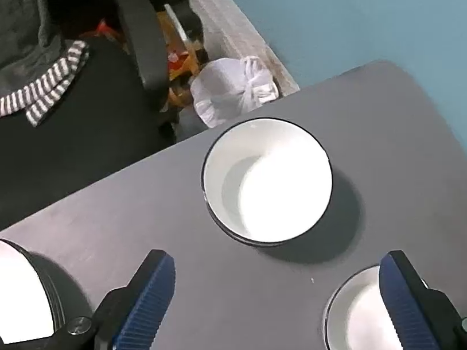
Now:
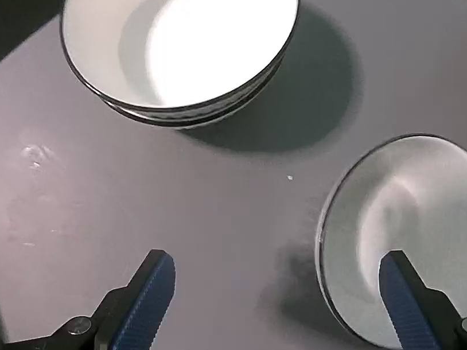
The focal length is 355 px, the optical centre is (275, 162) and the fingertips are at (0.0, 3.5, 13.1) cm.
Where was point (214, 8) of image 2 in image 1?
[279, 173]
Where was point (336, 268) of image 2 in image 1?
[336, 336]
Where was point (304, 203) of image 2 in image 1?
[319, 300]
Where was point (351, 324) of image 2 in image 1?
out of view
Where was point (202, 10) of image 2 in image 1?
[272, 173]
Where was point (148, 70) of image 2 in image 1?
[239, 208]
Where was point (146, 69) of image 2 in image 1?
[238, 207]
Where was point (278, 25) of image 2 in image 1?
[318, 197]
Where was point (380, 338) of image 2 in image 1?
out of view
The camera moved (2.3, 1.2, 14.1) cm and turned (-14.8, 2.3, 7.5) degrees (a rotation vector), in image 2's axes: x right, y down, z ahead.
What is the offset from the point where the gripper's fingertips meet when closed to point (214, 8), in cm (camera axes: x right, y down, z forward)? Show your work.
Same point in image 1: (279, 173)
Lens distortion: too large to triangulate
Depth ≈ 19.0 cm
Right of the camera ≈ -3.6 cm
Down from the camera ≈ -9.0 cm
From the fingertips = (right, down, depth) − fingertips = (-3.6, -9.0, 19.0) − (0.0, 3.5, 13.1) = (-3.6, -12.5, 5.9) cm
Between the fingers? no
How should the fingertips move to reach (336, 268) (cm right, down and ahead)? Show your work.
Same point in image 1: (336, 336)
Lens distortion: too large to triangulate
Depth ≈ 18.9 cm
Right of the camera ≈ 3.4 cm
Down from the camera ≈ 5.9 cm
From the fingertips = (right, down, depth) − fingertips = (3.4, 5.9, 18.9) − (0.0, 3.5, 13.1) = (3.4, 2.4, 5.8) cm
Between the fingers? no
